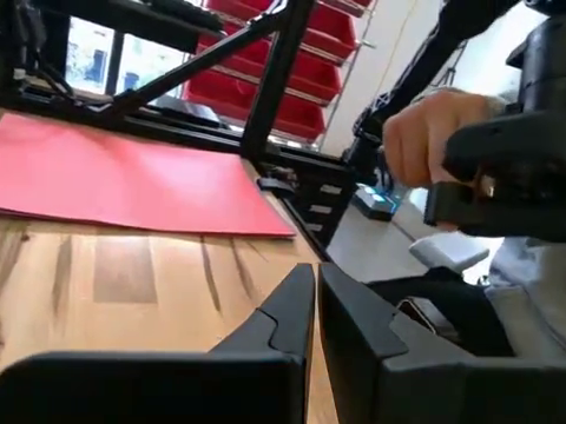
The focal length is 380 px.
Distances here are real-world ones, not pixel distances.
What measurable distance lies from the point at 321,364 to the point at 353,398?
22.4cm

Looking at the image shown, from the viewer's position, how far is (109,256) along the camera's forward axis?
1.011ft

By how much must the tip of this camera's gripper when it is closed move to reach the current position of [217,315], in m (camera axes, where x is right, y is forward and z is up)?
(-0.060, 0.181, -0.059)

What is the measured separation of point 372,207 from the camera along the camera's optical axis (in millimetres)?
2494

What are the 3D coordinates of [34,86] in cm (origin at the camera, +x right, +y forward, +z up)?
(-33.9, 51.7, 17.2)

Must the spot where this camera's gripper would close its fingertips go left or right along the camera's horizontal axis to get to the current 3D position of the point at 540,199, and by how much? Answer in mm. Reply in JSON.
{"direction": "right", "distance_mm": 114}

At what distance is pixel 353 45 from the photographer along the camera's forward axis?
2.562 m

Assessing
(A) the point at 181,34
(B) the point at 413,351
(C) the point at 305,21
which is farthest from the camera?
(A) the point at 181,34

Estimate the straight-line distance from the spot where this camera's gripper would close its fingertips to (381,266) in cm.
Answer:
194.1

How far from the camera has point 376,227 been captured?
2408 millimetres

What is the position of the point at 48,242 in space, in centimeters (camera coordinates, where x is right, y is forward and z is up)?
(-18.4, 29.8, -2.4)

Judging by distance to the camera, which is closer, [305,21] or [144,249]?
[144,249]

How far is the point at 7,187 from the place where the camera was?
0.334 meters

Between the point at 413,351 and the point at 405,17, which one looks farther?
the point at 405,17

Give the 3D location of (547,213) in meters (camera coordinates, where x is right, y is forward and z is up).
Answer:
(0.125, 0.179, -0.001)

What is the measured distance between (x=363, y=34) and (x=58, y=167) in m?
2.558

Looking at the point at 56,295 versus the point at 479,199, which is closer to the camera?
the point at 479,199

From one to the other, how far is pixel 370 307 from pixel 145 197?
14.50 inches

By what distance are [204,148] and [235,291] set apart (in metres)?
0.335

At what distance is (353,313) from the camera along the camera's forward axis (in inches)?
2.90

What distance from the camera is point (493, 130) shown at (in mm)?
177

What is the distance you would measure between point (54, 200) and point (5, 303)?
132 millimetres

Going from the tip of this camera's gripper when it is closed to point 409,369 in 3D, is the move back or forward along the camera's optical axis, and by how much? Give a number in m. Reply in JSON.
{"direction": "back", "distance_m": 0.058}

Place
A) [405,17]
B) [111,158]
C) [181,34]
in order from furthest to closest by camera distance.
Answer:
[405,17] → [181,34] → [111,158]

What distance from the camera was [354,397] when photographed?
0.237 ft

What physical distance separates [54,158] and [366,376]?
440 mm

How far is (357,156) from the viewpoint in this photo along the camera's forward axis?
2.399 feet
